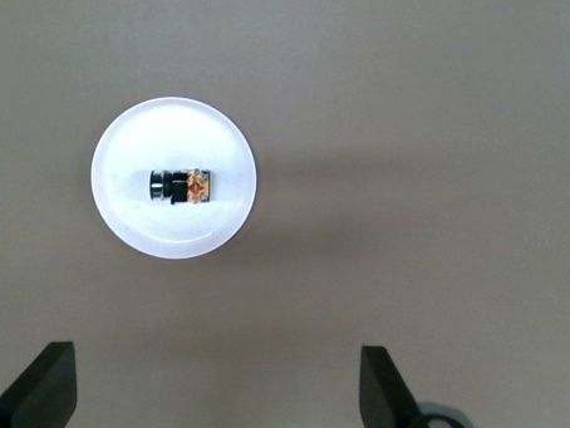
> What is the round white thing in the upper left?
It is a white plate.
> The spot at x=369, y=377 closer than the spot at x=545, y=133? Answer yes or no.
yes
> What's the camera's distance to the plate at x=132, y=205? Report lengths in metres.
roughly 0.551 m
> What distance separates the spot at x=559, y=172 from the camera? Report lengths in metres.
roughly 0.593 m
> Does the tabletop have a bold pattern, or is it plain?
The tabletop is plain, a greyish-brown surface with no bold pattern.
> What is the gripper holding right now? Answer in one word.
Nothing
